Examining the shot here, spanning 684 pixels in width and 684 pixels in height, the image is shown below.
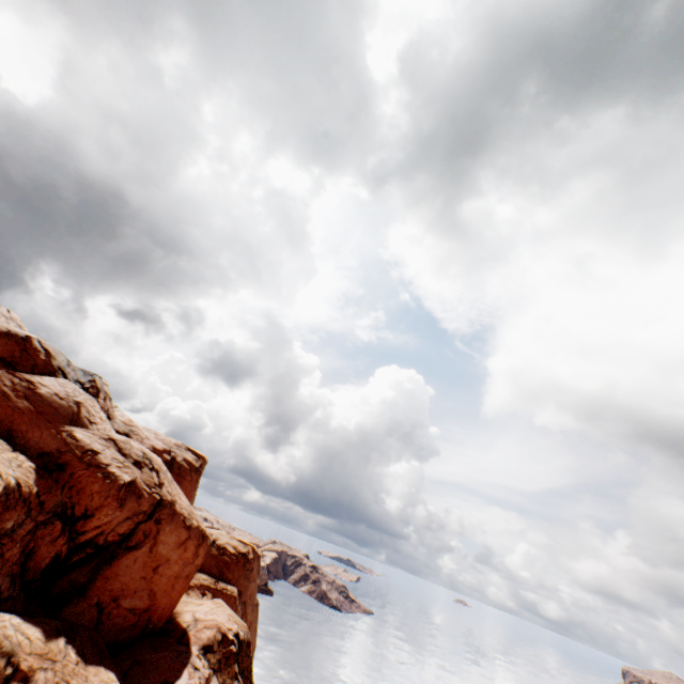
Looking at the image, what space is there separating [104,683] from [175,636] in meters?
11.2

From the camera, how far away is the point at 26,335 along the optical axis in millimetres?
27219

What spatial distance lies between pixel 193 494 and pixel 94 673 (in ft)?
72.4

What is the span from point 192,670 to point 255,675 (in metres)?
48.8

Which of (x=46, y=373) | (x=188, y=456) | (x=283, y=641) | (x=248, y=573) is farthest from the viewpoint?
(x=283, y=641)

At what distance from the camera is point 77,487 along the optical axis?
75.3ft

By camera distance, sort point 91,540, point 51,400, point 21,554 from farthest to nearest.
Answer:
1. point 51,400
2. point 91,540
3. point 21,554

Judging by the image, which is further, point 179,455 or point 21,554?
point 179,455

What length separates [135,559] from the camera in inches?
1036

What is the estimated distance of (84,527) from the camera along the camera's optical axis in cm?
2277

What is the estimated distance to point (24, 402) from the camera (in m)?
23.7

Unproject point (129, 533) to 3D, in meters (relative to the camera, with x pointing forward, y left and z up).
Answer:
(26.25, 16.28, -14.72)

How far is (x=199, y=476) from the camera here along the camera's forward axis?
1569 inches

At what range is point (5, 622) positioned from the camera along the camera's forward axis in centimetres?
1562

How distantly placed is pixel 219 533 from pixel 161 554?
2584 cm

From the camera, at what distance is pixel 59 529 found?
21.6 m

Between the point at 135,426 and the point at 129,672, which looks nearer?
the point at 129,672

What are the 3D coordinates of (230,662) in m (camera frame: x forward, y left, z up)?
(27.39, 8.94, -25.64)

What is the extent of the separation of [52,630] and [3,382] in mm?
15880

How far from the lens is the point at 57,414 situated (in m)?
25.2

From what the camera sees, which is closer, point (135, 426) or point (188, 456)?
point (135, 426)

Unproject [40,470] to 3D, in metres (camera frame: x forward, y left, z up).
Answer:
(21.83, 19.27, -8.22)

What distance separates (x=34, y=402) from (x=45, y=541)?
371 inches
